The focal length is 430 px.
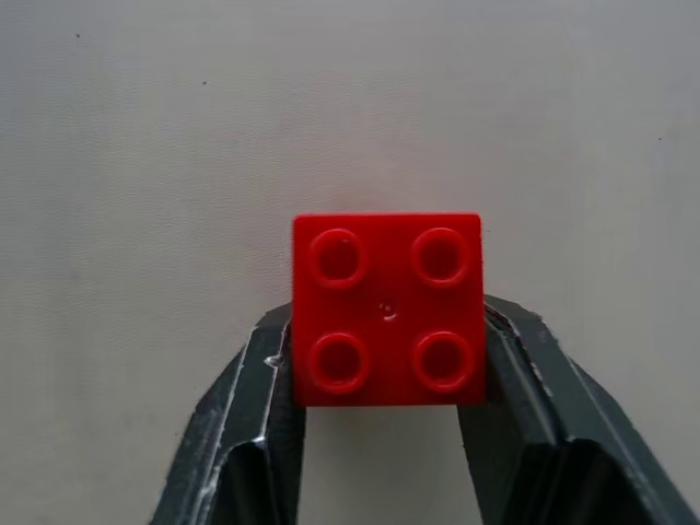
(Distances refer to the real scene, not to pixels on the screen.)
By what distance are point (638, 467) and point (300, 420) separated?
0.05m

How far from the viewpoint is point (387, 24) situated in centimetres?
10.8

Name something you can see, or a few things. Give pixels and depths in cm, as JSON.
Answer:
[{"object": "red cube", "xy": [385, 308], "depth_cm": 7.3}]

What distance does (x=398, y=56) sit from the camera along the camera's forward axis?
0.354 feet

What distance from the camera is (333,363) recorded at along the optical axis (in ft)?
0.23

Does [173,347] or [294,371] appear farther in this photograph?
[173,347]

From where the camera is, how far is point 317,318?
2.86 inches

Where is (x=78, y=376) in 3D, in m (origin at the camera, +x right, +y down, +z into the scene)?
(-0.063, 0.027, 0.101)

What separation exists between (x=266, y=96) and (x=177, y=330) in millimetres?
61

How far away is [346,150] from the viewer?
0.348 ft

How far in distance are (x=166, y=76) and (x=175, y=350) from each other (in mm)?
67

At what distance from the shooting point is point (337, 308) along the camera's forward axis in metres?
0.07

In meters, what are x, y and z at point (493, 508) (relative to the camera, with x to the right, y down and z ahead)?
(0.023, 0.038, 0.067)

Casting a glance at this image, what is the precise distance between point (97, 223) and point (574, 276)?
0.390 feet

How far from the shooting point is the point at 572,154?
0.11 meters

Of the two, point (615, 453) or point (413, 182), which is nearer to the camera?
point (615, 453)

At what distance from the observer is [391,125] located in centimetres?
10.7

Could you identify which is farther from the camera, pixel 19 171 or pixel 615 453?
pixel 19 171
